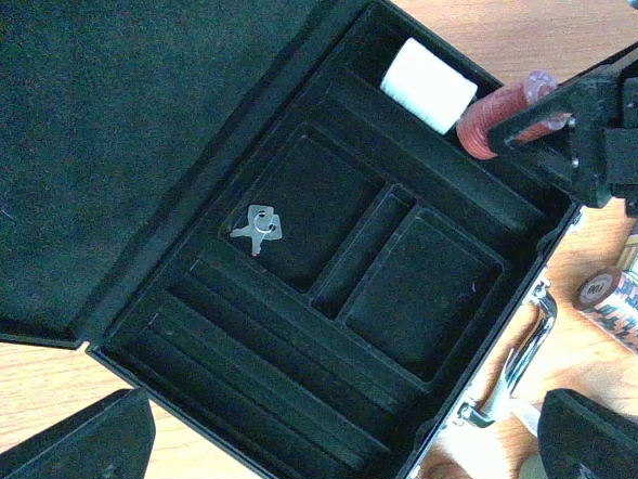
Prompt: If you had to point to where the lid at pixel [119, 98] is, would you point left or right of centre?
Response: left

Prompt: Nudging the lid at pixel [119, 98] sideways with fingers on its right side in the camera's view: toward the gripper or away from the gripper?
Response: away from the gripper

